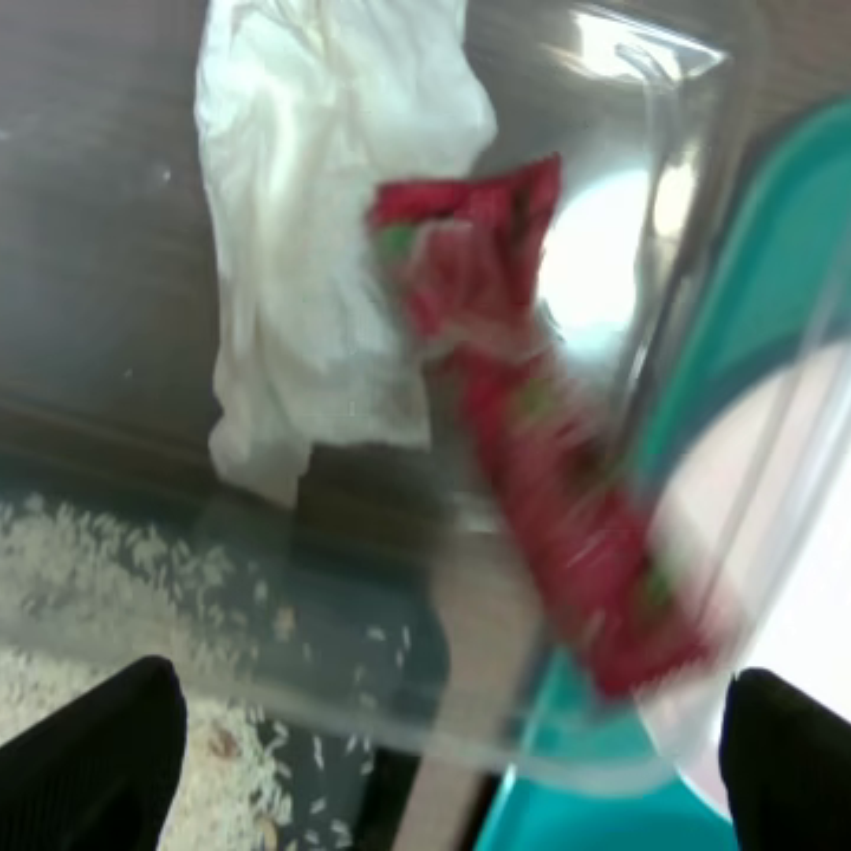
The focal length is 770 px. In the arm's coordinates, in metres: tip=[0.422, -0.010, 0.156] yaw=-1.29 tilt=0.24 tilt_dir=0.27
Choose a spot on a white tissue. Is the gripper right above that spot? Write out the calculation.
White tissue: at (341, 95)
Going straight down, the gripper lands at: (453, 430)
Error right in the picture ≈ -0.029 m
Error up in the picture ≈ 0.092 m
Picture right, in the arm's axes = (cos(yaw), sin(yaw)) = (cos(-1.29), sin(-1.29)) = (0.277, -0.961)
Picture up, in the arm's axes = (-sin(yaw), cos(yaw)) = (0.961, 0.277)
Move = error right × picture right + error up × picture up = -0.029 × (0.277, -0.961) + 0.092 × (0.961, 0.277) = (0.080, 0.053) m
New position = tip + move = (0.422, -0.010) + (0.080, 0.053) = (0.502, 0.043) m
Distance to move = √(0.080² + 0.053²) = 0.096 m
Lined up (within 0.02 m)? 0.096 ≥ 0.02, so no
